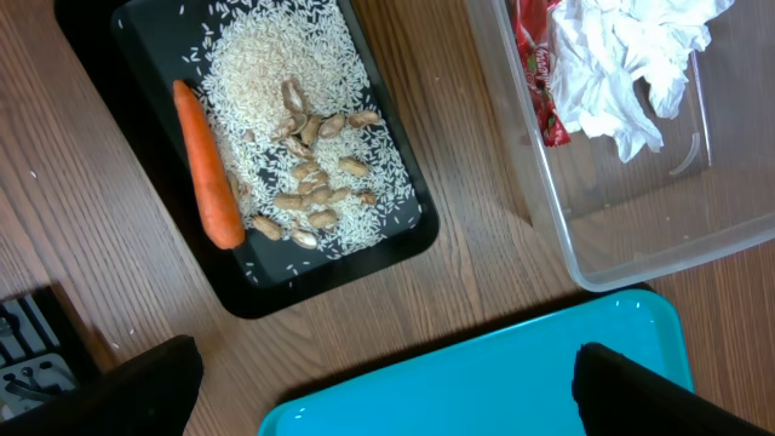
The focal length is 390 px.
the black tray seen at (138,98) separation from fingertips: 12.2 inches
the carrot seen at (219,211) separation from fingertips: 10.0 inches
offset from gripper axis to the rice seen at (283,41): left by 3.1 inches; up by 2.5 inches
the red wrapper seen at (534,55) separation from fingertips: 9.9 inches
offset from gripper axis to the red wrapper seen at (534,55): right by 4.0 inches; up by 2.2 inches
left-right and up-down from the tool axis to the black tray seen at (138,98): left by 7.7 inches; up by 0.9 inches
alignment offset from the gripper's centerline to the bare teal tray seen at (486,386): right by 3.7 inches; down by 9.6 inches
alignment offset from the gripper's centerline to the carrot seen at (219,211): left by 5.2 inches; down by 2.3 inches
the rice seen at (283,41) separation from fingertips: 10.8 inches
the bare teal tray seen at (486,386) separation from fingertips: 13.1 inches
